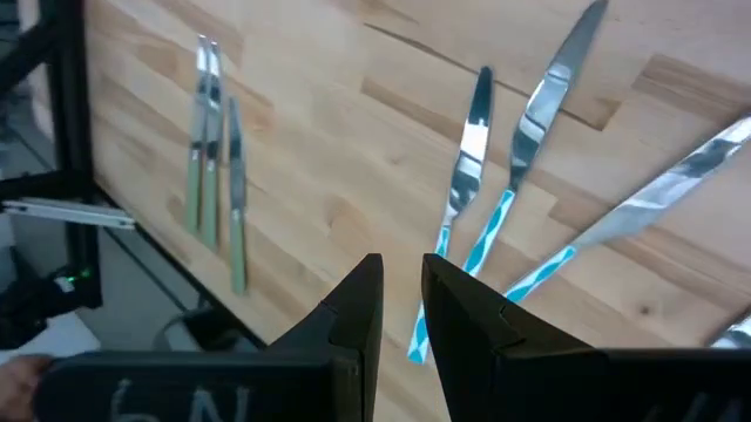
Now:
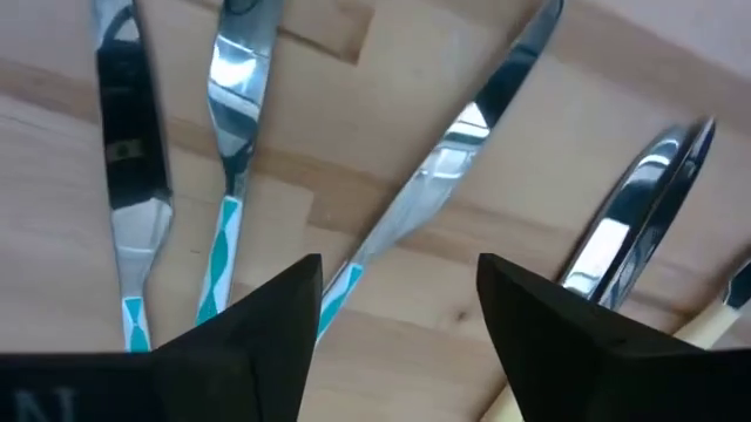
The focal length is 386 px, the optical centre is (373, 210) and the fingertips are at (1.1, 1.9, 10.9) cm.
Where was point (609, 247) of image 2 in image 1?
out of view
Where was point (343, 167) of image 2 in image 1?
[579, 187]
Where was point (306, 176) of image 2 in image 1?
[555, 188]
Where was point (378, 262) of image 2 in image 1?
[587, 251]
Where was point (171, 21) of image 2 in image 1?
[505, 101]
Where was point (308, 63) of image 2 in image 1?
[573, 128]
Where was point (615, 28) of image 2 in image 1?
out of view
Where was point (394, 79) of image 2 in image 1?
[626, 142]
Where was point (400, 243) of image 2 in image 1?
[606, 243]
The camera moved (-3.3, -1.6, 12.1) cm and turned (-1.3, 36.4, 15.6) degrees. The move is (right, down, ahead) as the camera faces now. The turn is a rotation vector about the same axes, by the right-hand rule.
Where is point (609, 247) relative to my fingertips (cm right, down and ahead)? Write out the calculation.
Match in image 1: out of view, so can't triangulate
Estimated depth ≈ 15.9 cm
Right of the camera ≈ 9.9 cm
Down from the camera ≈ 1.6 cm
Offset = (right, down, depth) - fingertips = (9.9, 1.6, 15.9) - (1.1, 1.9, 10.9) = (8.8, -0.3, 5.0) cm
If I closed now, would that point be between the fingertips? no
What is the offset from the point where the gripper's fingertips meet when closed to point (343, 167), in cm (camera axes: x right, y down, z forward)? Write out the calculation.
Match in image 1: (579, 187)
Lens distortion: small, but the shift is too small to rely on once the turn is undone
Estimated depth ≈ 13.8 cm
Right of the camera = (x - centre x) * depth / focal length = (343 - 373) * 13.8 / 386 = -1.1 cm
Down from the camera = (y - centre y) * depth / focal length = (167 - 210) * 13.8 / 386 = -1.5 cm
Offset = (right, down, depth) - fingertips = (-1.1, -1.5, 13.8) - (1.1, 1.9, 10.9) = (-2.2, -3.4, 2.9) cm
If I closed now, would that point be between the fingertips? no
